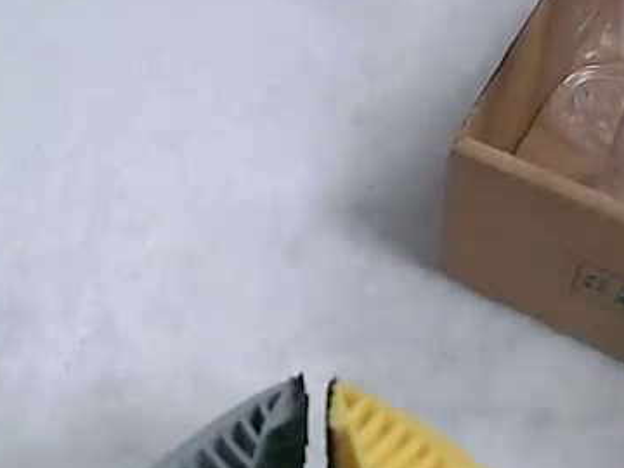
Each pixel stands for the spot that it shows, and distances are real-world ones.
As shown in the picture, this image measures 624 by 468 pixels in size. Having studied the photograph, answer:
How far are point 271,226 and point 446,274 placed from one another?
65 millimetres

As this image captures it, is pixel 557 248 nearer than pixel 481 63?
Yes

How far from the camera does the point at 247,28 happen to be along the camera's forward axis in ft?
1.102

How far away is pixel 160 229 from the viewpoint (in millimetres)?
284

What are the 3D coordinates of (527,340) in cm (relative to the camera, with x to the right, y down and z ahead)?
(6.9, 3.4, 24.6)

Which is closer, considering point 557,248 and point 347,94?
point 557,248

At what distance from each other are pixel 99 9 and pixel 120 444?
7.82 inches

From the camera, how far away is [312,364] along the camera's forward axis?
24.8 cm

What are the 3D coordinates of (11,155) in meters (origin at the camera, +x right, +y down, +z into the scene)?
(-0.115, -0.030, 0.310)

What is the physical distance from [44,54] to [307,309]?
168 millimetres

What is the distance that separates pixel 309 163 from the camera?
293mm

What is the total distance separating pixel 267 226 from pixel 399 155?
0.057m

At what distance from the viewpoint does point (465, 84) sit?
311 mm

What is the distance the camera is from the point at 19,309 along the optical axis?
27.1cm

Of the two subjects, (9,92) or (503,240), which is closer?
(503,240)

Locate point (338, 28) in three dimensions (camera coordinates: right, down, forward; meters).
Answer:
(0.011, -0.087, 0.332)

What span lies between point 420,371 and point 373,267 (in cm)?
4.1

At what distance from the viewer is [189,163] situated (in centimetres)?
29.8

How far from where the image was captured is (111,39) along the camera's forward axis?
0.340 meters

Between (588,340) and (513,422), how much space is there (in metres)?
0.035

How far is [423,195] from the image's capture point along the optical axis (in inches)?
11.11
